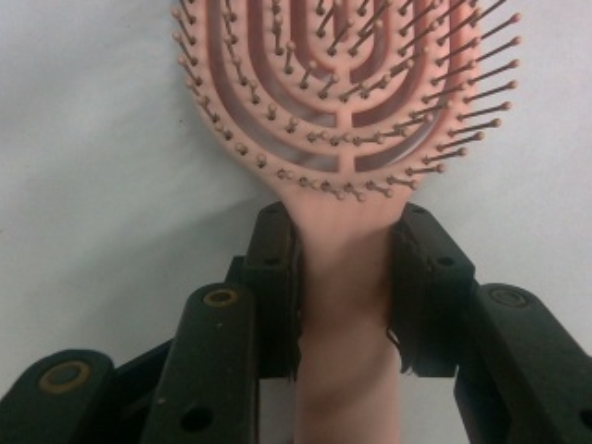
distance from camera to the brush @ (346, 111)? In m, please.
about 0.083m

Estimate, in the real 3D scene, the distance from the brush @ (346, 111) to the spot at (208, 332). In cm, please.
about 5.1cm

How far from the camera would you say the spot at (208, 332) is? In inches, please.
about 2.5in

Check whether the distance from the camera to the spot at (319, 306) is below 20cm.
yep

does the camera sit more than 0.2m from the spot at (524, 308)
nope

